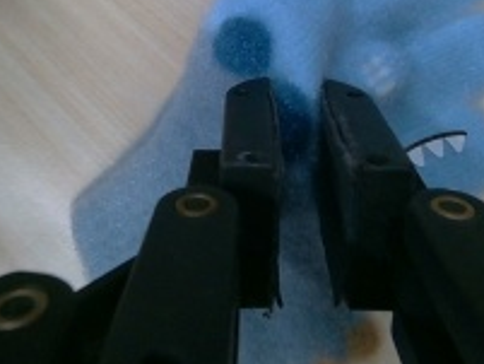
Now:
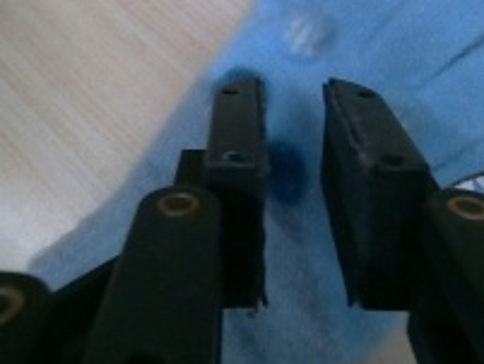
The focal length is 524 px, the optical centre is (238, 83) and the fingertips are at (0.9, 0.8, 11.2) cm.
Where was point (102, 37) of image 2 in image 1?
[105, 34]
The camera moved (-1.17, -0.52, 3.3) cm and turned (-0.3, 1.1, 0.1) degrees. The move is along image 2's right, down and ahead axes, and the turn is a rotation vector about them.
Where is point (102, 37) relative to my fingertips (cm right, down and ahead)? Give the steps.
In image 1: (105, 34)
Lens distortion: small
Without the rotation = (105, 34) rotated by (0.3, -1.1, -0.1) degrees = (94, 31)
Disparity in x = 94 - 102 = -8 px, too small to triangulate
Estimated depth: about 15.7 cm
Right of the camera = (x - centre x) * depth / focal length = (102 - 238) * 15.7 / 524 = -4.1 cm
Down from the camera = (y - centre y) * depth / focal length = (37 - 83) * 15.7 / 524 = -1.4 cm
From the fingertips = (right, down, depth) - fingertips = (-4.1, -1.4, 15.7) - (0.9, 0.8, 11.2) = (-5.0, -2.2, 4.5) cm
Between the fingers? no
